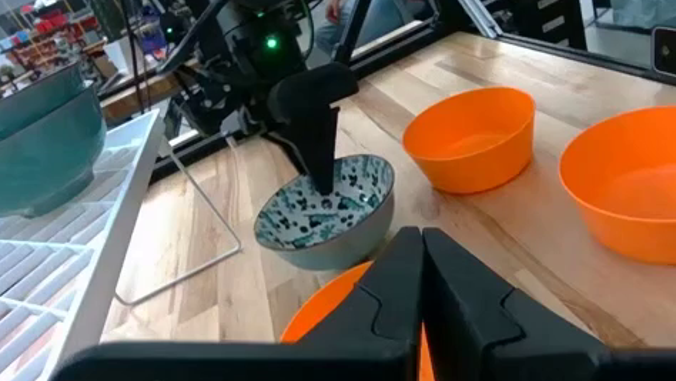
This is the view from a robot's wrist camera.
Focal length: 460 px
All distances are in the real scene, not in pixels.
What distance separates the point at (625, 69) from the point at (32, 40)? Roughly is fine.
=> 405 cm
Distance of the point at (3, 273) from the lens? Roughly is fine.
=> 27 cm
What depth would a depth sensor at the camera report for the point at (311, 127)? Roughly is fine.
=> 39 cm
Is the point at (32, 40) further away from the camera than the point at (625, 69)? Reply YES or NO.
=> YES
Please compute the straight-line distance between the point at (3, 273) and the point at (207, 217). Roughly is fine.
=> 30 cm
